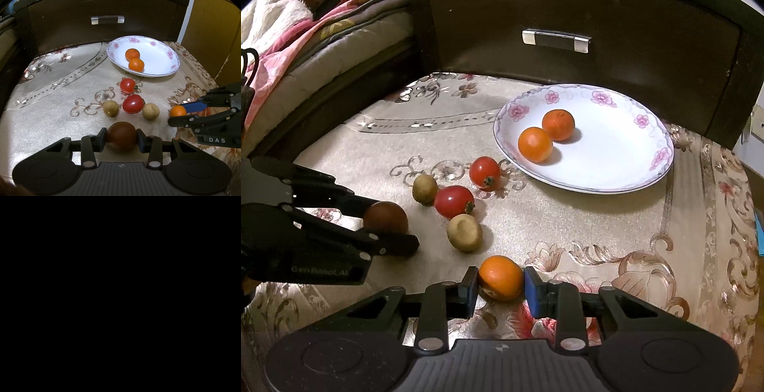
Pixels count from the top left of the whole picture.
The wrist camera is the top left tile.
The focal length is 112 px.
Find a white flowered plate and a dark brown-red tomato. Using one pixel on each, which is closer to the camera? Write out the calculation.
White flowered plate: pixel (158, 60), depth ≈ 26.7 cm
Dark brown-red tomato: pixel (121, 136), depth ≈ 12.1 cm
Comparison: 12.1 < 26.7
Closer to the camera: dark brown-red tomato
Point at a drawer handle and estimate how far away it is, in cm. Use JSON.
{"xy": [107, 19], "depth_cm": 23.3}
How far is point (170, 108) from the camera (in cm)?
19.8
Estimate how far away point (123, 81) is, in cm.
19.9
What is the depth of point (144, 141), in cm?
10.2
